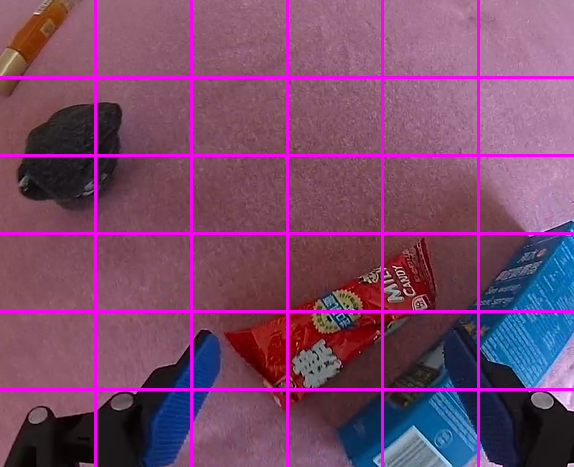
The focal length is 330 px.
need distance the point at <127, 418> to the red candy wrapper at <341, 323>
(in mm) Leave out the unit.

104

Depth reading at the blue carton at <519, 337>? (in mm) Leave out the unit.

121

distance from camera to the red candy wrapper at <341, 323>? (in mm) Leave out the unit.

147

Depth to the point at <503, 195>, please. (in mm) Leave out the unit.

181

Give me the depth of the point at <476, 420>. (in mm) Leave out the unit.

73

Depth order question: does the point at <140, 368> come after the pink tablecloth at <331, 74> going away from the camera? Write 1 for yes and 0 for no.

0

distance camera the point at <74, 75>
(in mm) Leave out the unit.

201

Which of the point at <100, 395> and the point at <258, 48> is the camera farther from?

point at <258, 48>

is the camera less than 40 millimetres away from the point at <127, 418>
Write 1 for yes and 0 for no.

0

